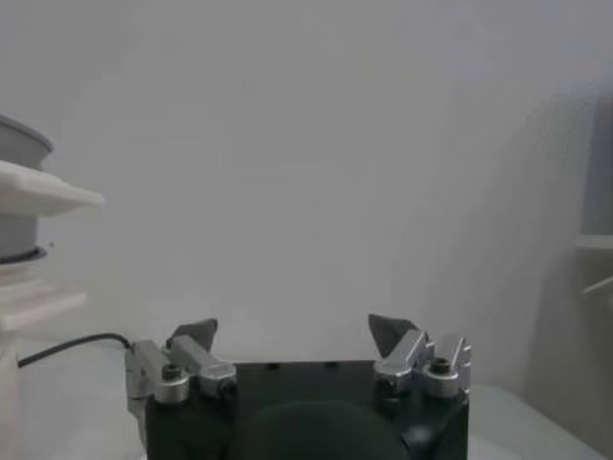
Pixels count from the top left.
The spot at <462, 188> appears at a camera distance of 585 mm.
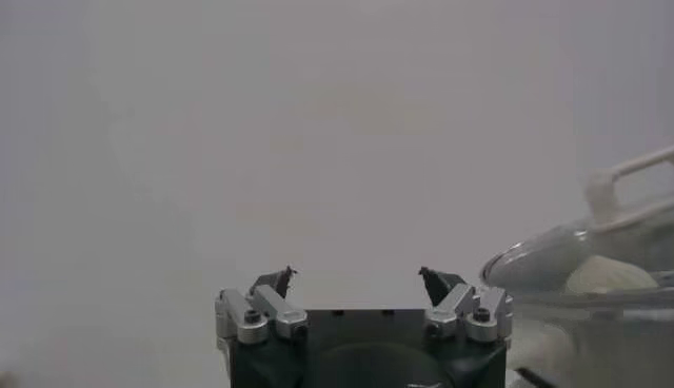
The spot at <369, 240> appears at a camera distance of 576 mm.
